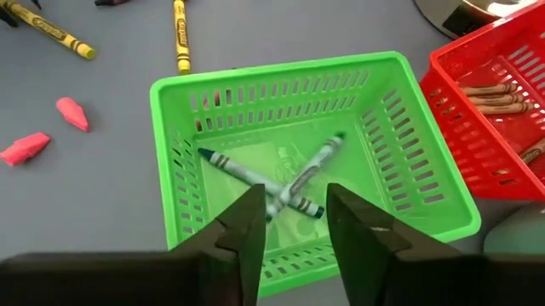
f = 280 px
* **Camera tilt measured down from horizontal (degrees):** 69
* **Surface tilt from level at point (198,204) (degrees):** 80
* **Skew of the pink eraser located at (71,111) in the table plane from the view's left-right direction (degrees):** 42
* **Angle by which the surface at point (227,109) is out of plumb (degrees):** 10
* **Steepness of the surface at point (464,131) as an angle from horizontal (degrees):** 79
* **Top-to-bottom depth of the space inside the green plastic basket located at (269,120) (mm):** 55
